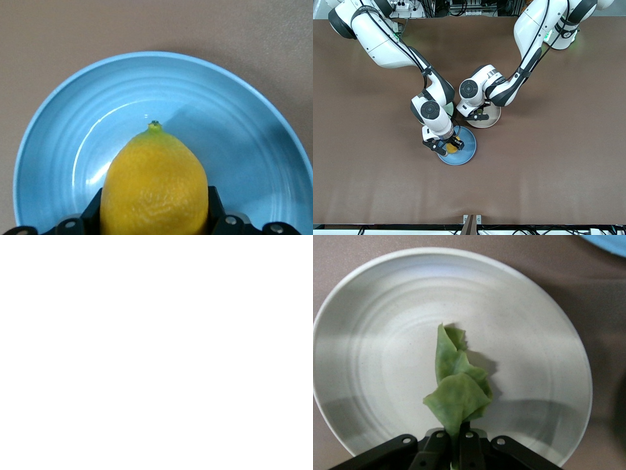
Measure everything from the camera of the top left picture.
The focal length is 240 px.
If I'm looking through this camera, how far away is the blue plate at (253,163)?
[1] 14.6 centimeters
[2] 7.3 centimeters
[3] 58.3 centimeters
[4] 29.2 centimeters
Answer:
1
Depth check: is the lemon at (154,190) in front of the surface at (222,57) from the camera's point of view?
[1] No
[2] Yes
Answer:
2
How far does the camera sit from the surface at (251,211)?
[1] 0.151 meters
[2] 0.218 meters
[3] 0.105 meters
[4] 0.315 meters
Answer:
1
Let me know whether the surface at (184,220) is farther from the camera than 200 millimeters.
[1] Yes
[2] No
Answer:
2
